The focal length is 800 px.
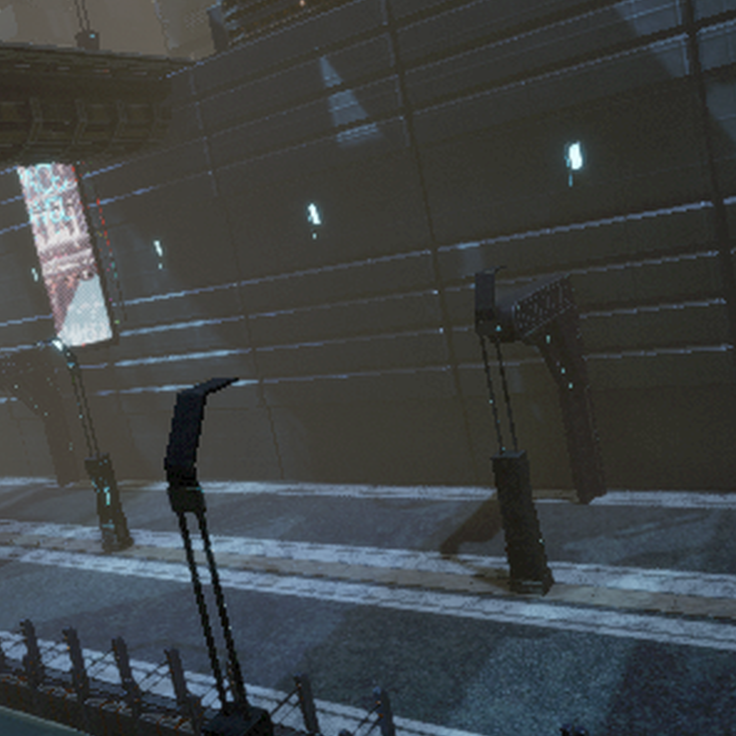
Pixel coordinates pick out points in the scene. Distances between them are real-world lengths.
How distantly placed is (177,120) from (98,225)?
471 centimetres

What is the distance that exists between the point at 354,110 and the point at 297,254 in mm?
4100

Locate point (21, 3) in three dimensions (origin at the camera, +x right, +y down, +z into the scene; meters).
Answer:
(-18.99, -19.88, 40.83)

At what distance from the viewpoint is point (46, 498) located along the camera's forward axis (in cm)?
2597

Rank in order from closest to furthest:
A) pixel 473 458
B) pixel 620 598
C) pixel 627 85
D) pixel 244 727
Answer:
pixel 244 727 → pixel 620 598 → pixel 627 85 → pixel 473 458

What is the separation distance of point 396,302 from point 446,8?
674cm

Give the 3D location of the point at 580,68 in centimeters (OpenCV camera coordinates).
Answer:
(419, -606, 1620)

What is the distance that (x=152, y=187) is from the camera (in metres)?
22.6

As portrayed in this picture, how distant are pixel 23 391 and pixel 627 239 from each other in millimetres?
19500

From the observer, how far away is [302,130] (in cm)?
1962

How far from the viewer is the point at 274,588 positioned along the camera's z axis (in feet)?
53.6

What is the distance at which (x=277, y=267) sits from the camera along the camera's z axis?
2132 centimetres

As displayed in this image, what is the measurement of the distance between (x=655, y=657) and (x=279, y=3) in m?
16.5

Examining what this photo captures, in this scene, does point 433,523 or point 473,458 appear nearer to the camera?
point 433,523

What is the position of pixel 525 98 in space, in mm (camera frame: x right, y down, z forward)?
(3235, -5710, 16860)

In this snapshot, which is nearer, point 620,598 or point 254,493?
point 620,598

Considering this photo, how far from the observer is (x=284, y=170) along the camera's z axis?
794 inches

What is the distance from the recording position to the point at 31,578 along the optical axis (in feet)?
62.8

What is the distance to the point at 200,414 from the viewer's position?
24.0ft

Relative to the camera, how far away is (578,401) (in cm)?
1770

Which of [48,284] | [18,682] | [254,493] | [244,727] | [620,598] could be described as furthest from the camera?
[48,284]

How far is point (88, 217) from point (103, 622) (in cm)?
1274

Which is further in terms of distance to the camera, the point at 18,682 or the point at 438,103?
the point at 438,103
